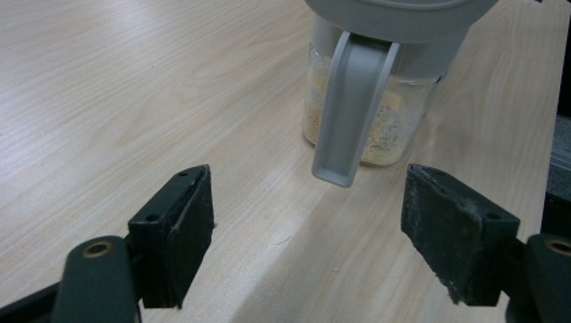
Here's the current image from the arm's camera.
Operator: What's the range from the camera to the spot at pixel [314, 210]? A rough figure will do. Reply in plain English.
Robot: The depth of the spot at pixel [314, 210] is 167 mm.
Operator: Answer this for the image: the spot at pixel [26, 222] closer to the camera than the spot at pixel [473, 127]? Answer yes or no.
Robot: Yes.
Operator: Find the distance between the spot at pixel [396, 226] and the spot at pixel [26, 222]. A rough figure will do. Reply in plain English.
Robot: Straight-line distance, the spot at pixel [396, 226] to the spot at pixel [26, 222]: 202 mm.
Operator: Work out how far the spot at pixel [331, 271] is from the camera's viewpoint. A rough figure will do. Reply in plain English.
Robot: Relative to the camera, the spot at pixel [331, 271] sits at a depth of 145 mm.
Operator: I want to know how far the spot at pixel [299, 265] is from the camera. A rough figure will do. Reply in plain English.
Robot: Looking through the camera, the spot at pixel [299, 265] is about 146 mm away.
